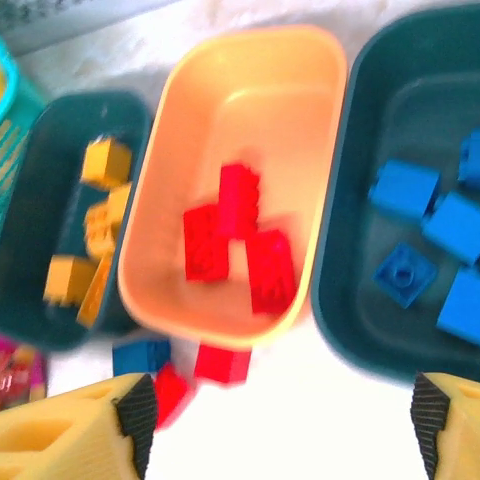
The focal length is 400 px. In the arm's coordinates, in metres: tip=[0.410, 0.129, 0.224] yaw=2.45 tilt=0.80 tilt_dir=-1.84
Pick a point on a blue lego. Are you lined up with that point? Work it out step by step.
Blue lego: pixel (461, 227)
Spot straight below the gripper: (384, 367)
Error right in the picture ≈ 0.051 m
Error up in the picture ≈ 0.086 m
Picture right, in the arm's axes = (cos(yaw), sin(yaw)) = (cos(2.45), sin(2.45)) = (-0.770, 0.638)
Picture up, in the arm's axes = (-sin(yaw), cos(yaw)) = (-0.638, -0.770)
Move = error right · picture right + error up · picture up = 0.051 · (-0.770, 0.638) + 0.086 · (-0.638, -0.770) = (-0.094, -0.034) m
Target = tip + move = (0.410, 0.129) + (-0.094, -0.034) = (0.316, 0.095) m
Length of the move = √((-0.094)² + (-0.034)²) = 0.100 m
Lined up (within 0.02 m)? 0.100 ≥ 0.02, so no
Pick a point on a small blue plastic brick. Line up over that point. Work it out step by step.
Small blue plastic brick: pixel (406, 272)
Spot straight below the gripper: (384, 367)
Error right in the picture ≈ 0.013 m
Error up in the picture ≈ 0.061 m
Picture right, in the arm's axes = (cos(yaw), sin(yaw)) = (cos(2.45), sin(2.45)) = (-0.770, 0.638)
Picture up, in the arm's axes = (-sin(yaw), cos(yaw)) = (-0.638, -0.770)
Move = error right · picture right + error up · picture up = 0.013 · (-0.770, 0.638) + 0.061 · (-0.638, -0.770) = (-0.049, -0.039) m
Target = tip + move = (0.410, 0.129) + (-0.049, -0.039) = (0.361, 0.090) m
Length of the move = √((-0.049)² + (-0.039)²) = 0.063 m
Lined up before moving (within 0.02 m)? 0.063 ≥ 0.02, so no
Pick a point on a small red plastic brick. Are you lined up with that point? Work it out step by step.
Small red plastic brick: pixel (206, 247)
Spot straight below the gripper: (384, 367)
Error right in the picture ≈ -0.149 m
Error up in the picture ≈ 0.095 m
Picture right, in the arm's axes = (cos(yaw), sin(yaw)) = (cos(2.45), sin(2.45)) = (-0.770, 0.638)
Picture up, in the arm's axes = (-sin(yaw), cos(yaw)) = (-0.638, -0.770)
Move = error right · picture right + error up · picture up = -0.149 · (-0.770, 0.638) + 0.095 · (-0.638, -0.770) = (0.054, -0.168) m
Target = tip + move = (0.410, 0.129) + (0.054, -0.168) = (0.464, -0.039) m
Length of the move = √(0.054² + (-0.168)²) = 0.176 m
Lined up (within 0.02 m)? 0.176 ≥ 0.02, so no
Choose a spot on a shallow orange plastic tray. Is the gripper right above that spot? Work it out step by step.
Shallow orange plastic tray: pixel (253, 97)
Spot straight below the gripper: (384, 367)
Error right in the picture ≈ -0.114 m
Error up in the picture ≈ 0.243 m
Picture right, in the arm's axes = (cos(yaw), sin(yaw)) = (cos(2.45), sin(2.45)) = (-0.770, 0.638)
Picture up, in the arm's axes = (-sin(yaw), cos(yaw)) = (-0.638, -0.770)
Move = error right · picture right + error up · picture up = -0.114 · (-0.770, 0.638) + 0.243 · (-0.638, -0.770) = (-0.067, -0.260) m
Target = tip + move = (0.410, 0.129) + (-0.067, -0.260) = (0.343, -0.131) m
Length of the move = √((-0.067)² + (-0.260)²) = 0.268 m
Lined up (within 0.02 m)? 0.268 ≥ 0.02, so no
